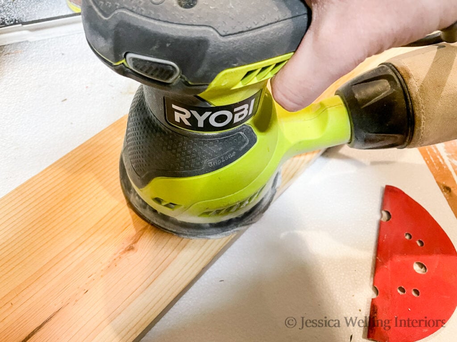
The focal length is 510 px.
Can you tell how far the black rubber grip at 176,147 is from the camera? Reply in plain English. The range from the camera to the black rubber grip at 176,147 is 34.7 cm.
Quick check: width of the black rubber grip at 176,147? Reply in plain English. Side to side, the width of the black rubber grip at 176,147 is about 8.7 cm.
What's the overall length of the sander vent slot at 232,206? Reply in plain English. Physically, the sander vent slot at 232,206 is about 5.7 cm in length.
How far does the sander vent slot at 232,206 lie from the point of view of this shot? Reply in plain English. The camera sees the sander vent slot at 232,206 at a depth of 40.3 cm.
